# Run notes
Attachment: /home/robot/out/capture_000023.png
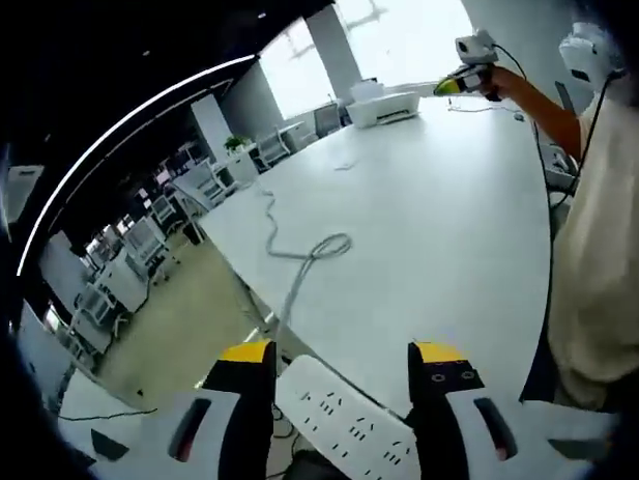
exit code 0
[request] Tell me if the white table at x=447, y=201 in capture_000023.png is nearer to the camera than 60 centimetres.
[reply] Yes
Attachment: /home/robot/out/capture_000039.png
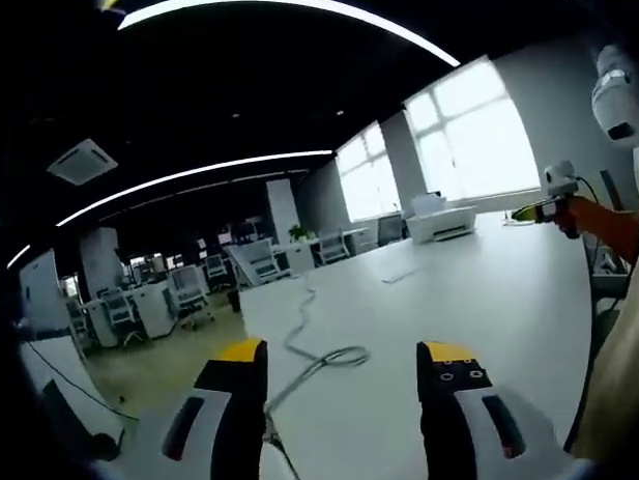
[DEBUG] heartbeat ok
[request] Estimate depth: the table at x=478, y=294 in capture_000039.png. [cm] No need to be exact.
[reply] The camera is separated from the table at x=478, y=294 in capture_000039.png by 37 centimetres.
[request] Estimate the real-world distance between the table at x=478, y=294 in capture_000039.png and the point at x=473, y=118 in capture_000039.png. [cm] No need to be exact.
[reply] Going straight from the table at x=478, y=294 in capture_000039.png to the point at x=473, y=118 in capture_000039.png covers 278 centimetres.
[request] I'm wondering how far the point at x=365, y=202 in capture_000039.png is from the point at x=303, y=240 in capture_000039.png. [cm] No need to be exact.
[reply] The point at x=365, y=202 in capture_000039.png lies at a distance from the point at x=303, y=240 in capture_000039.png of about 150 centimetres.
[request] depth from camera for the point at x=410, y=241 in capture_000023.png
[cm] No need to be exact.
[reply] The point at x=410, y=241 in capture_000023.png has a depth from the camera of 32 centimetres.
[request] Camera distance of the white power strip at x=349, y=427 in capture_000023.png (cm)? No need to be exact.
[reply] The distance from the camera to the white power strip at x=349, y=427 in capture_000023.png is 14 centimetres.
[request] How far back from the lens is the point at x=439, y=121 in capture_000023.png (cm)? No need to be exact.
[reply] The estimated depth of the point at x=439, y=121 in capture_000023.png from the camera is 82 centimetres.
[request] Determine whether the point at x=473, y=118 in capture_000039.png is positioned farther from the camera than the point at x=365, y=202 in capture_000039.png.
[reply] No
